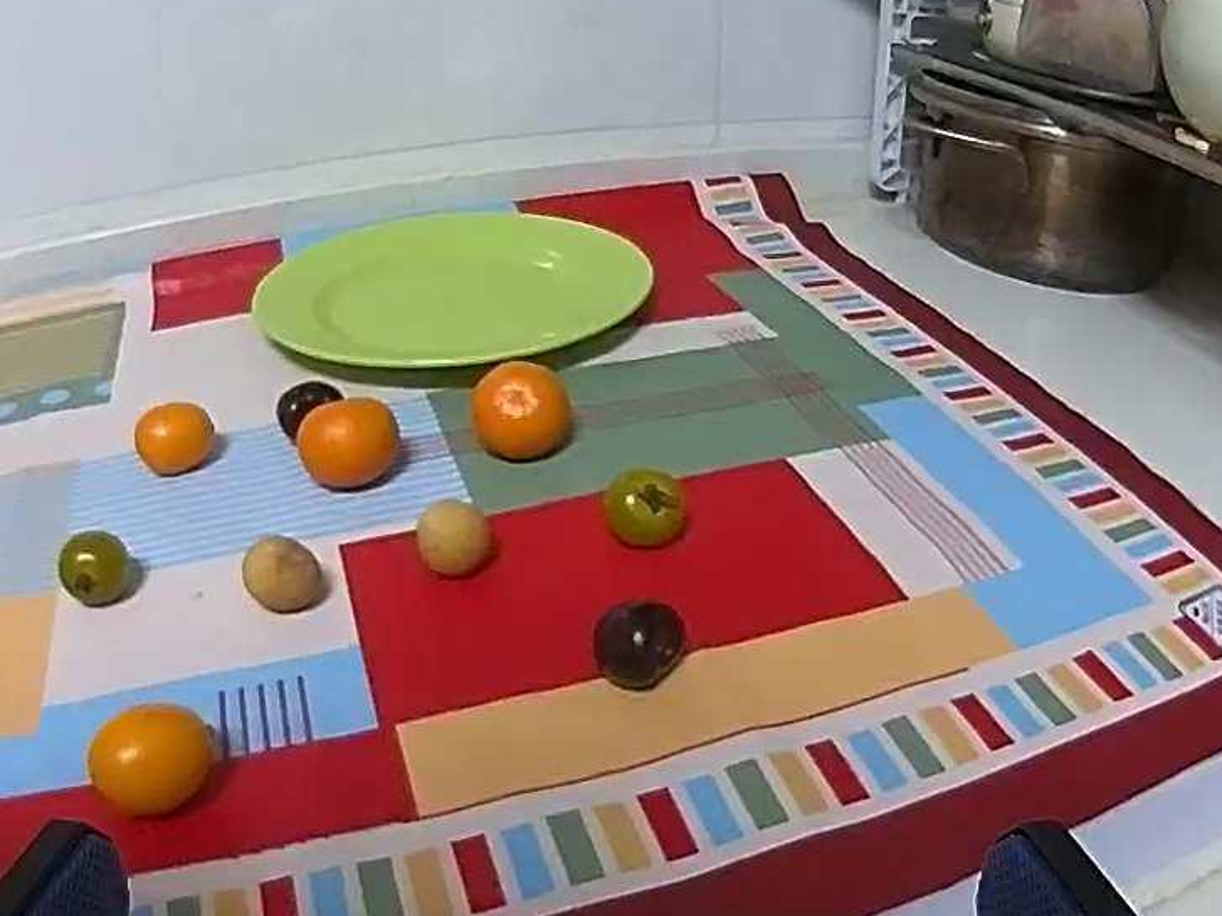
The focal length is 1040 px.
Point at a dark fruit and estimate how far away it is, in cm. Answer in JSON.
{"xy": [636, 639], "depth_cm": 31.3}
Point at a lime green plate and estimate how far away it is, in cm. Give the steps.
Pixel: (449, 289)
Opposite edges: (252, 307), (650, 274)
Apparent span = √((650 - 252)² + (307 - 274)²) = 399 px
Real span ≈ 22.0 cm
Depth = focal length × real span / apparent span = 1040 × 22.0 / 399 = 57.3 cm
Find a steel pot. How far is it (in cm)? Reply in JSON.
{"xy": [1037, 199], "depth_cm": 57.7}
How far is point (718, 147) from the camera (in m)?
0.707
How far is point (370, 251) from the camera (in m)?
0.618
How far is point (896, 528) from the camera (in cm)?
39.0
